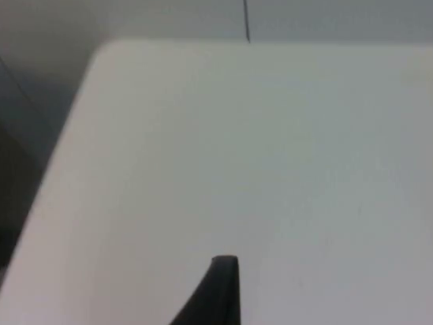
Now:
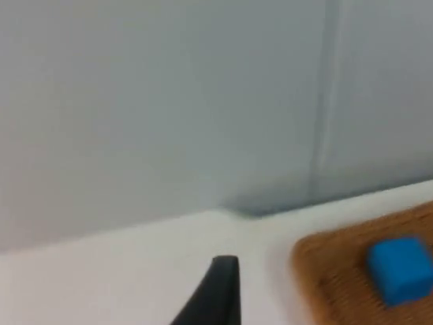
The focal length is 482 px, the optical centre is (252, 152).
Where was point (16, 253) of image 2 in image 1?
[253, 43]
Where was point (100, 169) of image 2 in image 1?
out of view
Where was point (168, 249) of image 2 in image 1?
[385, 66]
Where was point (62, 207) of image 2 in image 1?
[301, 9]
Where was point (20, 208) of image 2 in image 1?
[269, 0]
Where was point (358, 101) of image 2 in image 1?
out of view
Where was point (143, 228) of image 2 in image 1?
[363, 46]
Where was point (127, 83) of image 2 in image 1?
out of view
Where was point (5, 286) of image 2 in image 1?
[244, 64]
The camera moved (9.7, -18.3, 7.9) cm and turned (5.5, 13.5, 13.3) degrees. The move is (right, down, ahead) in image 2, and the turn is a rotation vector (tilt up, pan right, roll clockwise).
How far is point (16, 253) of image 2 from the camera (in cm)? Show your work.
In image 1: (253, 43)
Lens distortion: small
Without the rotation = (253, 43) rotated by (-5.5, -13.5, -13.3) degrees = (119, 104)
Disparity in y = 104 − 253 = -149 px
Pixels from centre = 104 − 152 = -48 px
Depth = (focal length × move down − pixels from centre × move ahead) / disparity = (482 × (-18.3) − (-48) × 7.9) / (-149) = (-8820.6 − (-379.2)) / (-149) = -8441.4 / (-149) = 56.7 cm
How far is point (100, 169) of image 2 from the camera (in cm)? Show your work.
In image 1: out of view, so can't triangulate
Depth ≈ 53.6 cm
